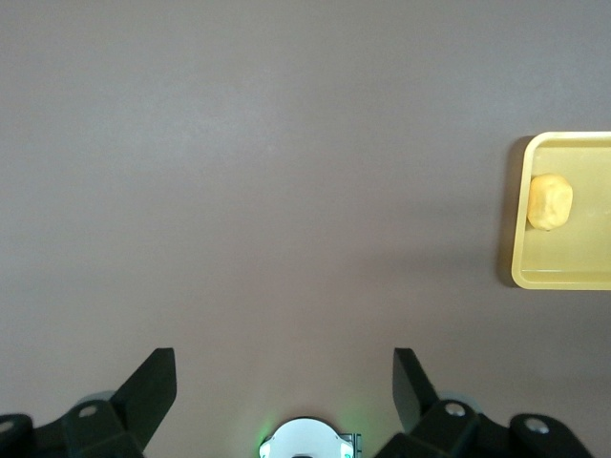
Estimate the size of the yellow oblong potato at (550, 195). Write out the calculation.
True size: about 9.1 cm
Edges: (546, 230), (553, 174)
Size in the image = sqrt((553 - 546)^2 + (230 - 174)^2) = 56 px
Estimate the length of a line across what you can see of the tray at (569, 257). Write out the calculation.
True size: about 26.2 cm
Edges: (561, 132), (561, 288)
Size in the image = 288 - 132 = 156 px
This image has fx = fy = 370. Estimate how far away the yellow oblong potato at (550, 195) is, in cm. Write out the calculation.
Depth = focal length * true size / size in the image = 370 * 9.1 / 56 = 60.1 cm
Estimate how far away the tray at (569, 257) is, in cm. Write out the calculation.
Depth = focal length * true size / size in the image = 370 * 26.2 / 156 = 62.1 cm
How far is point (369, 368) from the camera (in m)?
0.70
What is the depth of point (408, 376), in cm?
12.5
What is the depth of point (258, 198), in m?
0.65
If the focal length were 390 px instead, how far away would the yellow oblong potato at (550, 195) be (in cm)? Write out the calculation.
Depth = focal length * true size / size in the image = 390 * 9.1 / 56 = 63.4 cm
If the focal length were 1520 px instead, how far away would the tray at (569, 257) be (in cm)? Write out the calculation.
Depth = focal length * true size / size in the image = 1520 * 26.2 / 156 = 255.3 cm
